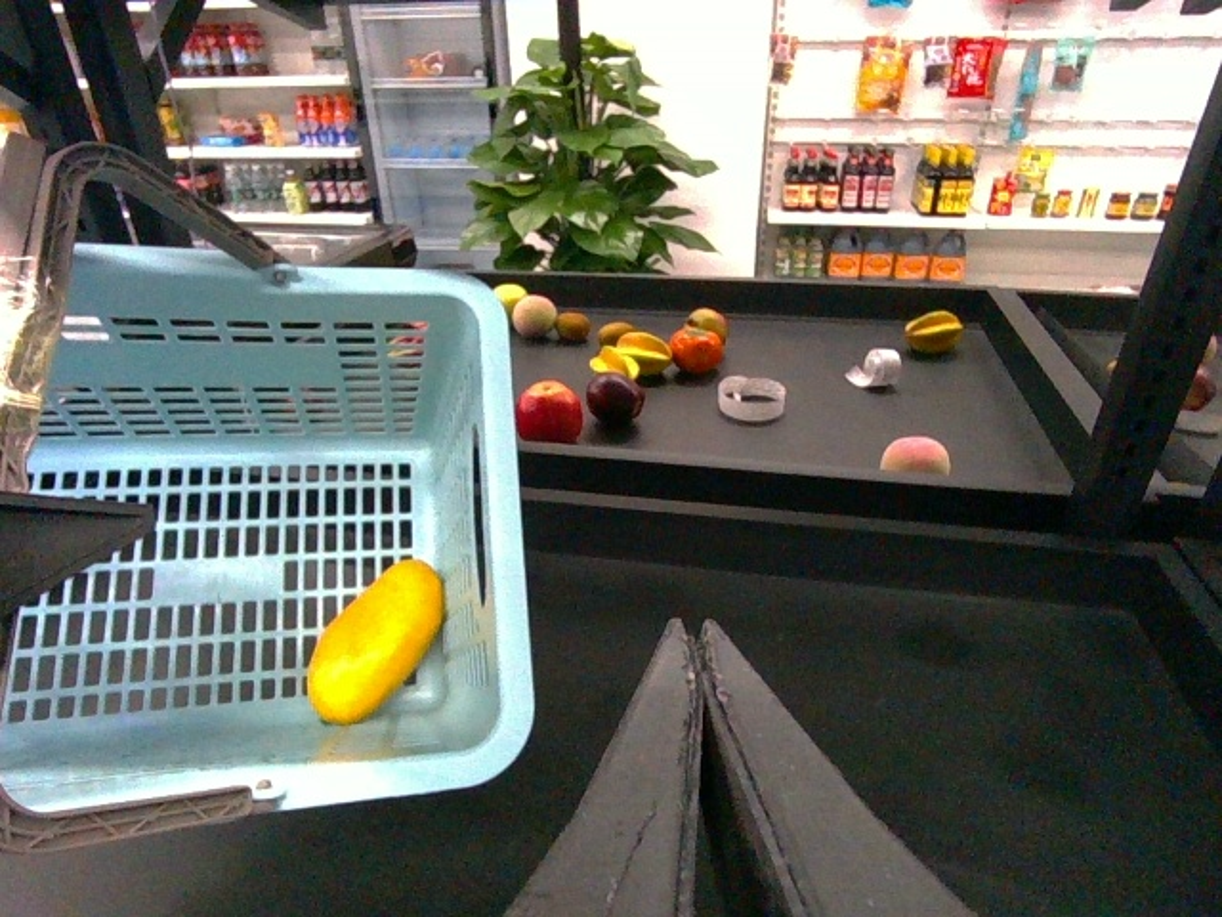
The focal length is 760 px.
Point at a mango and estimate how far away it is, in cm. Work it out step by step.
Position in the image: (377, 640)
Edge pixels: (314, 706), (441, 579)
Size in the image = sqrt((441 - 314)^2 + (706 - 579)^2) = 180 px
Actual size ≈ 11.7 cm
Depth = focal length * actual size / size in the image = 760 * 11.7 / 180 = 49.4 cm
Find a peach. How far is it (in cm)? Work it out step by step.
Position in the image: (915, 457)
Edge pixels: (883, 453), (950, 457)
Size in the image = sqrt((950 - 883)^2 + (457 - 453)^2) = 67 px
Actual size ≈ 7.8 cm
Depth = focal length * actual size / size in the image = 760 * 7.8 / 67 = 88.5 cm
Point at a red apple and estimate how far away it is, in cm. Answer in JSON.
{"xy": [548, 409], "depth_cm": 99.8}
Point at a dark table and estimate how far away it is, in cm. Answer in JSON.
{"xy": [993, 726], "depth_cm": 63.1}
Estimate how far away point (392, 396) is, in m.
0.54
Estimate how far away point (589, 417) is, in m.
1.09
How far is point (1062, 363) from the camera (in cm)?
106.8
